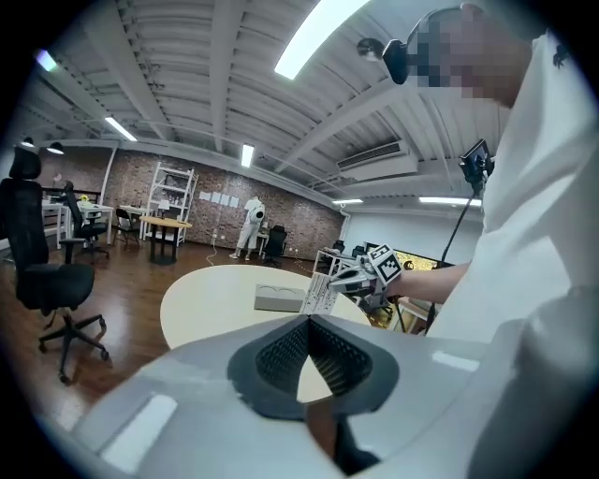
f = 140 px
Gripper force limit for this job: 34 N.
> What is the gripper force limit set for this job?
The gripper force limit is 34 N.
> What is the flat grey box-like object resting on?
The pale round table.
> Estimate depth: the spot at pixel (261, 141). I need it in metres. Reply in plain English.
About 2.74 m from the camera.
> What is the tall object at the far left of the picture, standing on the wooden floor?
It is a black office chair with a high back and a wheeled base.
> How much farther from the viewer is the spot at pixel (317, 244) than the point near (318, 293), in metres? Reply in plain English.
Around 4.94 m, I think.
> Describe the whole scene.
This is a fisheye view of a large indoor workspace with a brick wall, a wooden floor and a white ceiling with strip lights. A person in a white top stands on the right by a pale round table, with a gripper device at their hand. Office chairs, desks, a shelf unit and another person in white can be seen further back.
